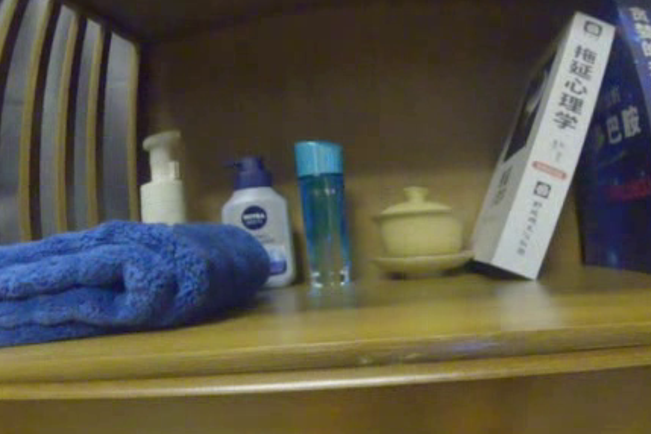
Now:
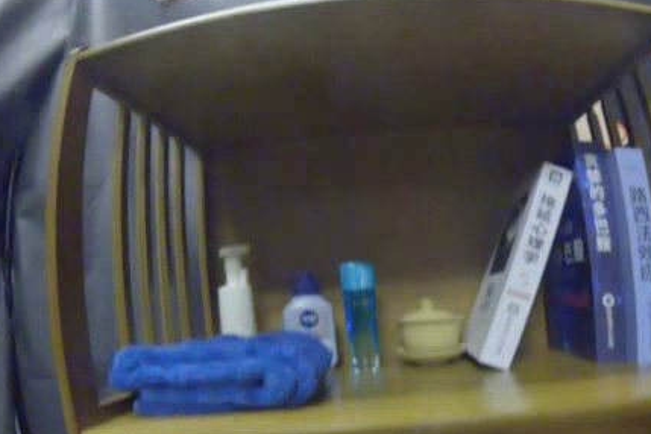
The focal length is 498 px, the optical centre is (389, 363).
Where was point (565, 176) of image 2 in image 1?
[605, 30]
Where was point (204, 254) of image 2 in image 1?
[131, 154]
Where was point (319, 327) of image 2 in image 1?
[268, 228]
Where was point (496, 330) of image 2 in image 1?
[516, 222]
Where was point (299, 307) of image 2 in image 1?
[242, 203]
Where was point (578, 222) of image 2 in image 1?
[630, 85]
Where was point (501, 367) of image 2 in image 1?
[524, 275]
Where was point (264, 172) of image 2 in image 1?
[215, 57]
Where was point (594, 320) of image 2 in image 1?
out of view
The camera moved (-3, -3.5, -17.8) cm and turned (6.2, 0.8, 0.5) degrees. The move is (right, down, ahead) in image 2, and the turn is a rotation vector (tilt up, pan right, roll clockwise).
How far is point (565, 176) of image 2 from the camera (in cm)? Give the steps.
In image 1: (605, 30)
Lens distortion: too large to triangulate
Depth by eye ~ 47.5 cm
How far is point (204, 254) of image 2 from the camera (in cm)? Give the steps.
In image 1: (131, 154)
Lens distortion: too large to triangulate
Depth by eye ~ 64.9 cm
